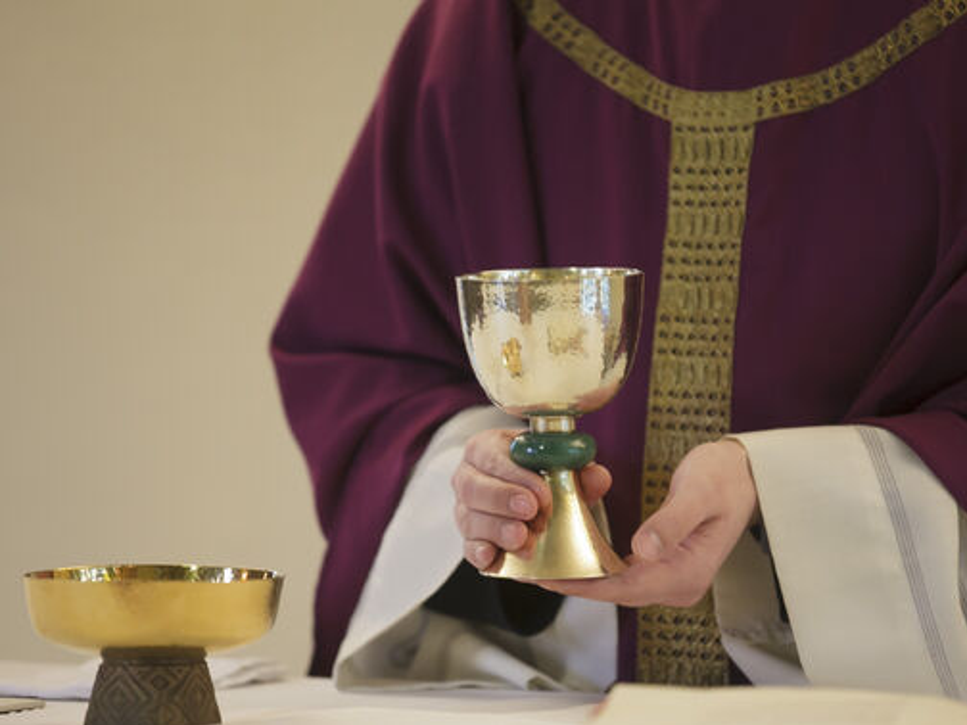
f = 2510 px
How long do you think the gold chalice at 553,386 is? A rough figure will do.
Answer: 18 cm
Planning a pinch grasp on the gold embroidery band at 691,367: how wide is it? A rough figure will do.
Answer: 6 cm
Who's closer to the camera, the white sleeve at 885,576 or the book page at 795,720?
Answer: The book page
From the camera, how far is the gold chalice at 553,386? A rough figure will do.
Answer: 149 cm
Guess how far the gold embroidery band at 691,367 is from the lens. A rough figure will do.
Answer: 179 cm
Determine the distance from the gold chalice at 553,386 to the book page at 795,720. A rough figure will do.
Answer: 37 cm
